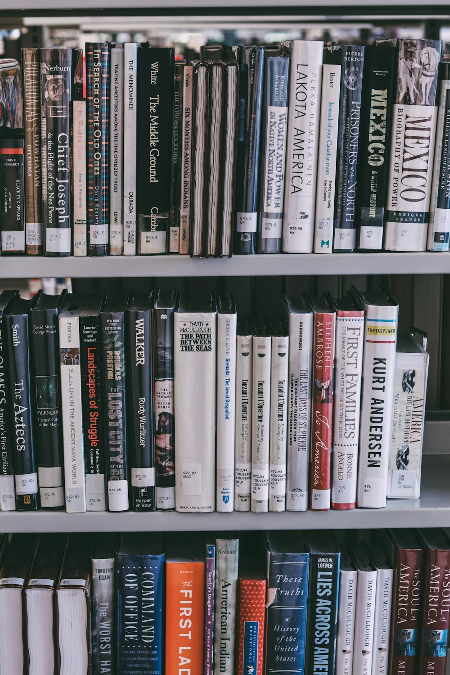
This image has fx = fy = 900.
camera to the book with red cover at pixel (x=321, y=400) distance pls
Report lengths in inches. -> 40.8 inches.
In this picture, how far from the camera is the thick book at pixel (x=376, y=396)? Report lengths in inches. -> 40.9 inches.
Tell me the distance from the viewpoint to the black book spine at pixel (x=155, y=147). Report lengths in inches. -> 38.6 inches.
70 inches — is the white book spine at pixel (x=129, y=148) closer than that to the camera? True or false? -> True.
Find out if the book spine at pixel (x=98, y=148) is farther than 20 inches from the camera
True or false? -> True.
